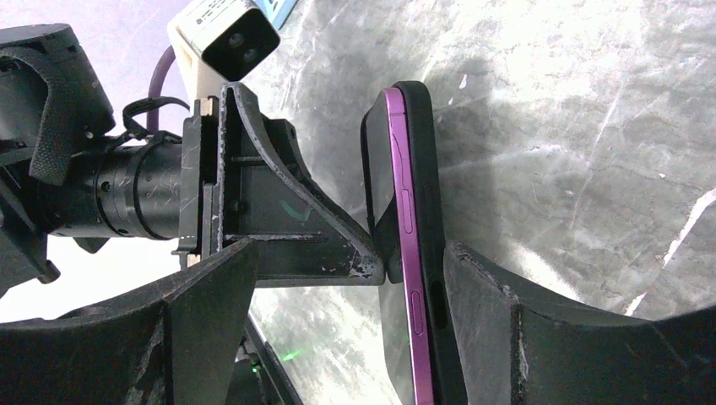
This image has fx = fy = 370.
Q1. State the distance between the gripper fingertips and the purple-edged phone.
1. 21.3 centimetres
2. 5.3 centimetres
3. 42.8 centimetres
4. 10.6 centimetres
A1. 2

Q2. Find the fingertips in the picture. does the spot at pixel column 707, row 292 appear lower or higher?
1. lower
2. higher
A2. 1

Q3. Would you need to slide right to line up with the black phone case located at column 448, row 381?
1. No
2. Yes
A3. 2

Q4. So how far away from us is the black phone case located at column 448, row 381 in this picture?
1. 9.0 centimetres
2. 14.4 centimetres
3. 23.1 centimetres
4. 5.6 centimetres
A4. 2

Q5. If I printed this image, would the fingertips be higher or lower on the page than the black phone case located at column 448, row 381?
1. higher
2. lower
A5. 1

